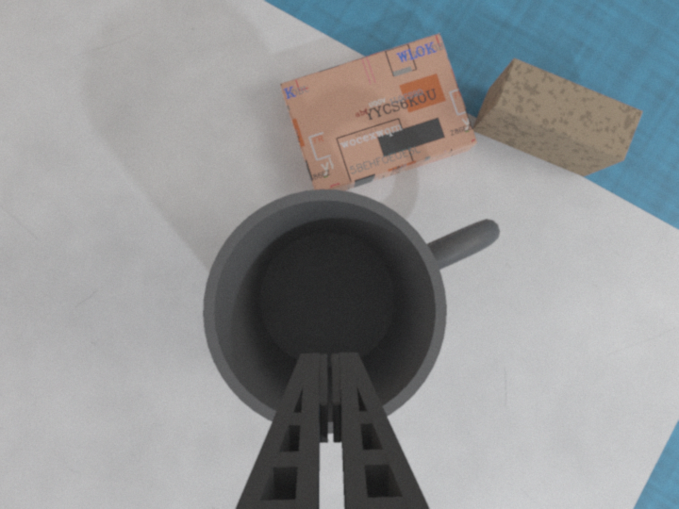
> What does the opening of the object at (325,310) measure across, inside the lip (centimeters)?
7.2 cm
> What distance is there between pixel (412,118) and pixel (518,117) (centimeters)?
4.9 cm
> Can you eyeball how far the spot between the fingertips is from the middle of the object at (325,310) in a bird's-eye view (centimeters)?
1.2 cm
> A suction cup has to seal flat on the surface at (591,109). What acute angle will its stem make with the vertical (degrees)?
0 deg
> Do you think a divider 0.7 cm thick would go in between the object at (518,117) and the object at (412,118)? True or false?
false
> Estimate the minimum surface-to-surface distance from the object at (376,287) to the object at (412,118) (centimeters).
1.4 cm
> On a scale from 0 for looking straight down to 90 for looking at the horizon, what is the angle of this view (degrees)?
3 deg
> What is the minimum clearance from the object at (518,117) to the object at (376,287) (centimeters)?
5.4 cm
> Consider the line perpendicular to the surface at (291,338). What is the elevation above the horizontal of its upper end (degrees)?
90 deg
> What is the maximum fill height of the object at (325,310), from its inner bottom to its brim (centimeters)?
9.3 cm
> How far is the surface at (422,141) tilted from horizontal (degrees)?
0 deg
